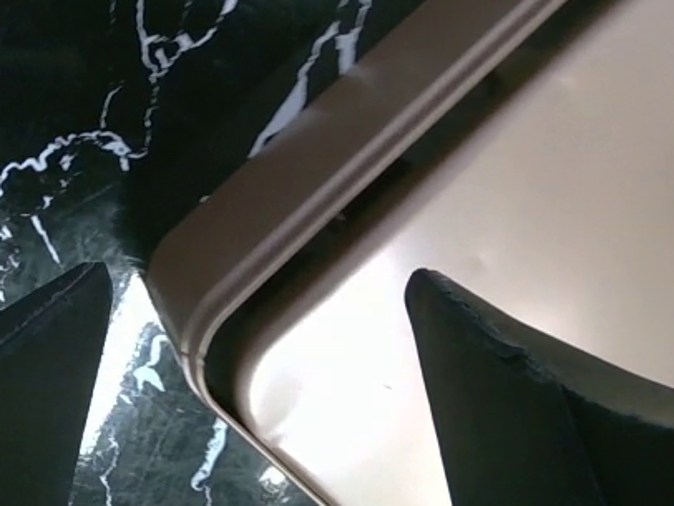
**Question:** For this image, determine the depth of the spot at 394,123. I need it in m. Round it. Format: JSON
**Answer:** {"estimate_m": 0.17}

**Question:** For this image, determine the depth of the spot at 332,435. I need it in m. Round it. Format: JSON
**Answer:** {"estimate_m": 0.18}

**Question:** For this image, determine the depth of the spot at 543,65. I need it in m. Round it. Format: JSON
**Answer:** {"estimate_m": 0.18}

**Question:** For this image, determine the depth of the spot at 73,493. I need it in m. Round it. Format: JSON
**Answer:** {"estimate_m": 0.23}

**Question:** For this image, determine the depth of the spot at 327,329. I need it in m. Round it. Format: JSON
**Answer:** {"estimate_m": 0.17}

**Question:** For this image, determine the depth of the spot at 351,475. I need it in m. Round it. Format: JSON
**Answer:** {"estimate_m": 0.19}

